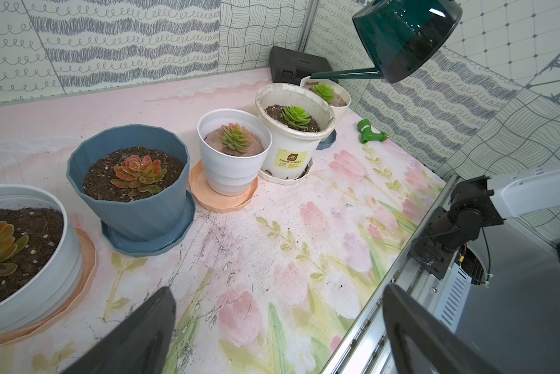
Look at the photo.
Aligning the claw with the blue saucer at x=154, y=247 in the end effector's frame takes 7.6 in left and 6.3 in down.
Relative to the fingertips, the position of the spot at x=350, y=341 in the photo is lower.
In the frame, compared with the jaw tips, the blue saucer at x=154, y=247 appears higher.
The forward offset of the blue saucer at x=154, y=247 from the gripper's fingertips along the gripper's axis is 7.5 in.
